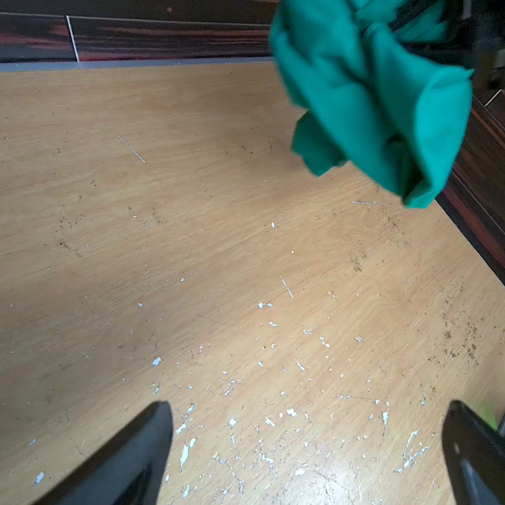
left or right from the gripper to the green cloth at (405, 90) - right
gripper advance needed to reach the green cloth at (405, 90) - 15 cm
